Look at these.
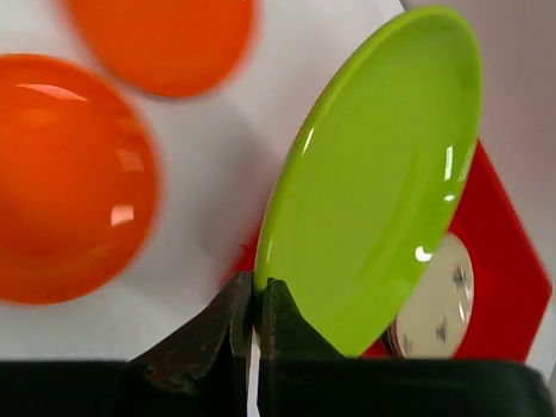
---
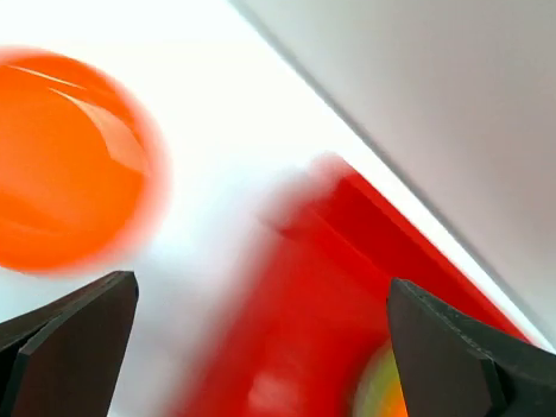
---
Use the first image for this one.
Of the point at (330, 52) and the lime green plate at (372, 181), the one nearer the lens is the lime green plate at (372, 181).
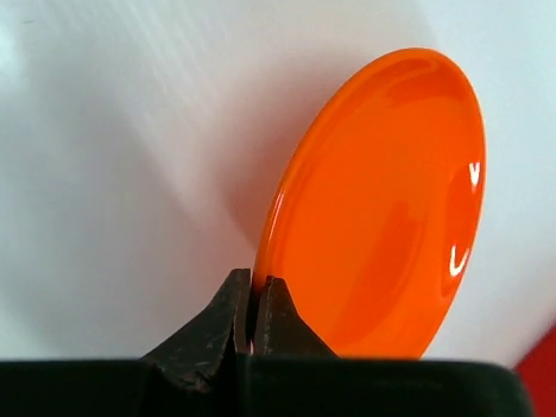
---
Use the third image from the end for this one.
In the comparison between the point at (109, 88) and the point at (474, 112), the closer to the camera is the point at (474, 112).
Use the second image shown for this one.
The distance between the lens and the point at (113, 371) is 5 in.
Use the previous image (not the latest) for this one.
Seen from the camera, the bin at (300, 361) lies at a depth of 17 in.
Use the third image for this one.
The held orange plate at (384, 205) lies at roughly 8 in from the camera.
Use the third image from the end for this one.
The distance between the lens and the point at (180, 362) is 3 in.
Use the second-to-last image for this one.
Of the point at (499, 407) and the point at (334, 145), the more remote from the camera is the point at (334, 145).
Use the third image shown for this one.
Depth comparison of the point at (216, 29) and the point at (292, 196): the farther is the point at (216, 29).
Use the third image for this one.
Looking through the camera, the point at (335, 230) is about 7 in away.
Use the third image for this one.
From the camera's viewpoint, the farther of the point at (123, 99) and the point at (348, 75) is the point at (348, 75).
